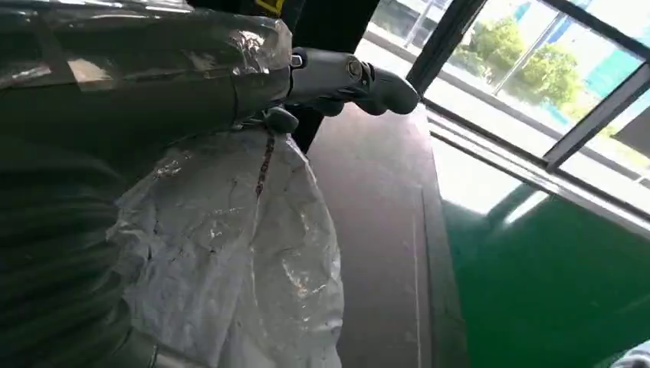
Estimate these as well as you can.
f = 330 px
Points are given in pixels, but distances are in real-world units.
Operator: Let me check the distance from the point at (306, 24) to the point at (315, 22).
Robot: 0.8 centimeters
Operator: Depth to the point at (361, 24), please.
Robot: 25.2 centimeters
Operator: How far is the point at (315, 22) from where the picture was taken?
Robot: 25.6 centimeters
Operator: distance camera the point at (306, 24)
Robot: 25.8 centimeters
